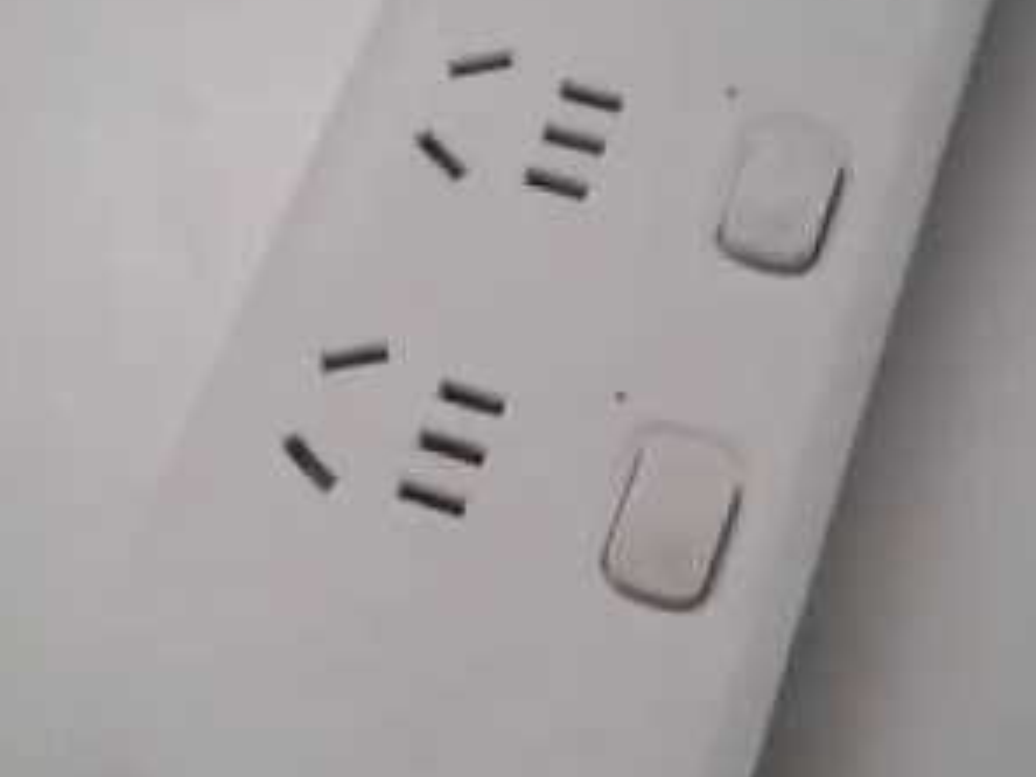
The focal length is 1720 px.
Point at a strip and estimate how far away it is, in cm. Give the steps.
Position in the image: (617, 295)
Opposite edges: (200, 397), (809, 582)
Size in the image = sqrt((809 - 200)**2 + (582 - 397)**2) = 636 px
True size ~ 7.0 cm
Depth = focal length * true size / size in the image = 1720 * 7.0 / 636 = 18.9 cm
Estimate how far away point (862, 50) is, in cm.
20.5
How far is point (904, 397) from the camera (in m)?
0.225
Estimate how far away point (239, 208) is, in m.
0.243
